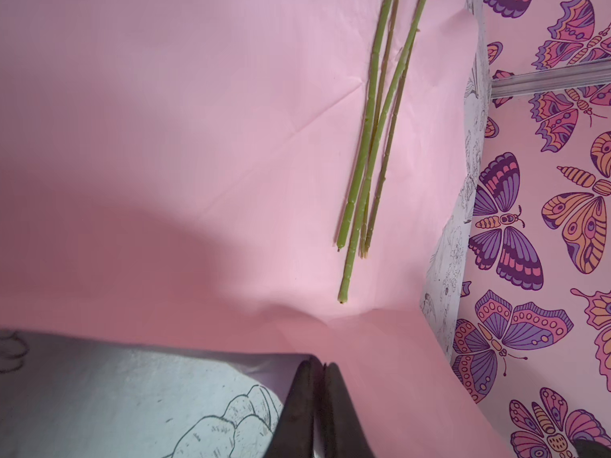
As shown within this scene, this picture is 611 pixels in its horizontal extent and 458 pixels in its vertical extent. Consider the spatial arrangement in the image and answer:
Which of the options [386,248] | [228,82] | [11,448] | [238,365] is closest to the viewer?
[11,448]

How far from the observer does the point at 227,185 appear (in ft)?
0.380

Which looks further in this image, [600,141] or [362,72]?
[600,141]

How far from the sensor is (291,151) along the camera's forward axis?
142 mm

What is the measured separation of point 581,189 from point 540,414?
0.470 m

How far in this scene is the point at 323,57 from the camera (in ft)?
0.504

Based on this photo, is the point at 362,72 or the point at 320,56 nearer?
the point at 320,56

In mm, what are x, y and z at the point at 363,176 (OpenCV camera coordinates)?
(45, -38, 206)

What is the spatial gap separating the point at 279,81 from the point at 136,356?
0.124m

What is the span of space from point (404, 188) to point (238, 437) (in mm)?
235

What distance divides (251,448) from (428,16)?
1.243 ft

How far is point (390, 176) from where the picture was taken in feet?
0.805

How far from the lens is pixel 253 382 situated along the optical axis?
14.5 centimetres

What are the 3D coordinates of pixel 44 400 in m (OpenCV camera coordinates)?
(-0.076, 0.047, 0.083)

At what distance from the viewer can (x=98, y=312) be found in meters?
0.091

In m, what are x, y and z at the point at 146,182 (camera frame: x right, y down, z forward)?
(-0.054, -0.015, 0.094)

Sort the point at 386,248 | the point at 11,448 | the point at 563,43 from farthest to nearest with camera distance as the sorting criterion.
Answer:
the point at 563,43 → the point at 386,248 → the point at 11,448

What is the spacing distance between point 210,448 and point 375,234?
17.5 centimetres

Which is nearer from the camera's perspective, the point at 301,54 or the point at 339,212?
the point at 301,54

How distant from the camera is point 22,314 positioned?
0.077m

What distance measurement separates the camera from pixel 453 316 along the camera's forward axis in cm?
59.4

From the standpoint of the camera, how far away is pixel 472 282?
0.676 metres

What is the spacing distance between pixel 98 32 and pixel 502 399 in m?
0.837
